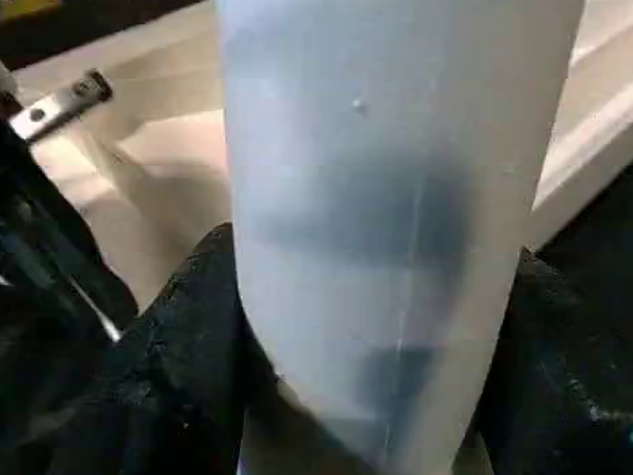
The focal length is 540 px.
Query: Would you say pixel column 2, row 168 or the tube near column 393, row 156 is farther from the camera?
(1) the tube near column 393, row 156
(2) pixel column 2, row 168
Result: (2)
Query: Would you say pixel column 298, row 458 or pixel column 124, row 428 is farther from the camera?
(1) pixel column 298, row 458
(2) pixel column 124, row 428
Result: (1)
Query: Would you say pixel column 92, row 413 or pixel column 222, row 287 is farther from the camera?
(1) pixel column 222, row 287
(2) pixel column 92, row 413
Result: (1)
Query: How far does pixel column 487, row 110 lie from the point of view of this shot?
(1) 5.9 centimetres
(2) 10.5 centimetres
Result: (1)
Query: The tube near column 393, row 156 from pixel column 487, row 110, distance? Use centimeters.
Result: 1.1 centimetres
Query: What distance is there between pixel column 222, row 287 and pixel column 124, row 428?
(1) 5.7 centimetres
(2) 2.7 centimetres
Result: (2)
